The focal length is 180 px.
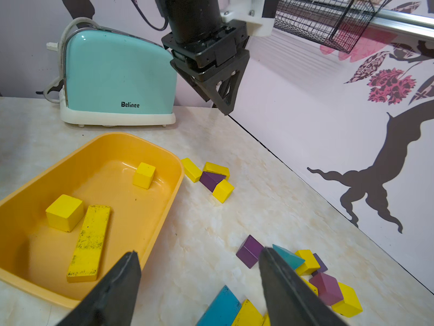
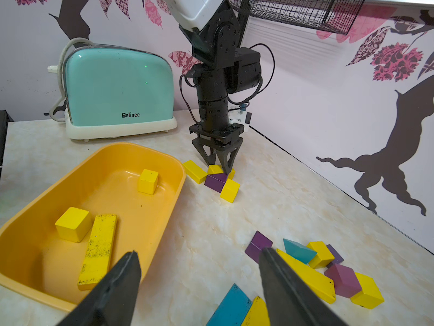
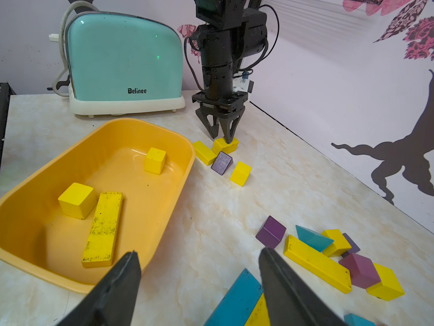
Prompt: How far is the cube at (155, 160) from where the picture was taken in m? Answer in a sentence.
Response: The camera is 0.308 meters from the cube at (155, 160).

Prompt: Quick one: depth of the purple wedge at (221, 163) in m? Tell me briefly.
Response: About 0.382 meters.

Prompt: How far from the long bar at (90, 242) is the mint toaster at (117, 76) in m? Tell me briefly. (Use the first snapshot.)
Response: Roughly 0.314 meters.

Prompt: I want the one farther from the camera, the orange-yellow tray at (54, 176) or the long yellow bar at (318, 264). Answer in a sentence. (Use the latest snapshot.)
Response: That's the long yellow bar.

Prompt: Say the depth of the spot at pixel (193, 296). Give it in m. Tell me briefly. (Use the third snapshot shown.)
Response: Looks like 0.218 meters.

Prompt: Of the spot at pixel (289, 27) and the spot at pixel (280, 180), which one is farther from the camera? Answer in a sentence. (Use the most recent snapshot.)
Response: The spot at pixel (289, 27) is further.

